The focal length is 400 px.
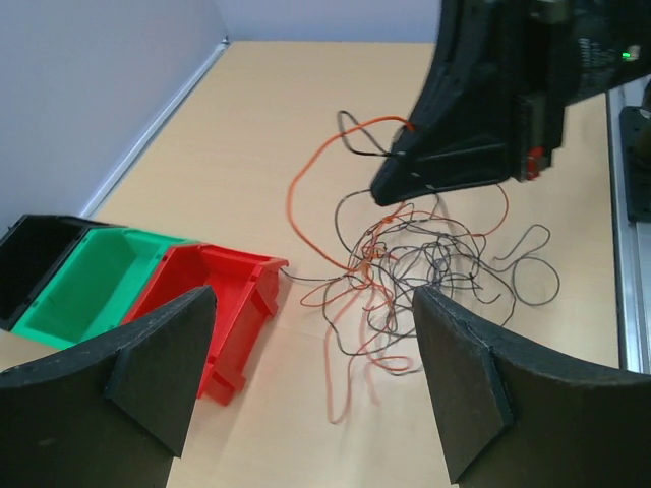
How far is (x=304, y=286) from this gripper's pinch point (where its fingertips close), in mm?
332

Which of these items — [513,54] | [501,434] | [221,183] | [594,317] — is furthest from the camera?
[221,183]

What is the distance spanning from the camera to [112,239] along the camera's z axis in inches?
19.90

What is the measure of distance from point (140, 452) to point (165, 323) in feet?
0.100

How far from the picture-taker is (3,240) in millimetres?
501

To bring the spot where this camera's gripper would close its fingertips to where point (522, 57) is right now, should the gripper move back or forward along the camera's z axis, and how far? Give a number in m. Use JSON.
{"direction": "forward", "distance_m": 0.037}

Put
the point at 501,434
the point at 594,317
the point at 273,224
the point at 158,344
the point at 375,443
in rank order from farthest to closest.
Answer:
1. the point at 273,224
2. the point at 594,317
3. the point at 375,443
4. the point at 158,344
5. the point at 501,434

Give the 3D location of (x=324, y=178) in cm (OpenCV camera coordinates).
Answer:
(-0.5, -10.3, 57.6)

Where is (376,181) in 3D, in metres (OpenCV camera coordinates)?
(0.029, -0.041, 0.242)

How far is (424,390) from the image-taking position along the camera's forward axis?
15.31 inches

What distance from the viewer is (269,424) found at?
0.395 m

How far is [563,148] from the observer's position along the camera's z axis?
1.744ft

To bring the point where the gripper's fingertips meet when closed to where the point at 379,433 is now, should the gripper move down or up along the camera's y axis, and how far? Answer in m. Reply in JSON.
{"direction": "down", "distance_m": 0.157}

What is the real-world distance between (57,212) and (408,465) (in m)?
0.588

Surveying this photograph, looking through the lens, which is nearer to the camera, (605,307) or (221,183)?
(605,307)

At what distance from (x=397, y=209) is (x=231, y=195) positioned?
24.4 cm

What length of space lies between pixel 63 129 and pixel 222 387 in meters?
0.460

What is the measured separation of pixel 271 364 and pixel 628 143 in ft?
1.701

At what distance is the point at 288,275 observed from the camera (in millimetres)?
488

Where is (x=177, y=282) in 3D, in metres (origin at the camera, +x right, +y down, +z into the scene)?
(-0.174, 0.037, 0.457)

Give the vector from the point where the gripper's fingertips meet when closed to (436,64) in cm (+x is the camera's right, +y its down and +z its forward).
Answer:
(6.7, -12.0, 7.3)

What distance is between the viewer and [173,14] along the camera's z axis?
72.9cm

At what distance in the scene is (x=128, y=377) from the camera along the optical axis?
0.278 feet

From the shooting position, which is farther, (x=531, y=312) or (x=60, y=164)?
(x=60, y=164)

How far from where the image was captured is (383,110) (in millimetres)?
640

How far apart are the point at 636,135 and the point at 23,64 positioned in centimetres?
79.6

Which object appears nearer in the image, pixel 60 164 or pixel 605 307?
pixel 605 307
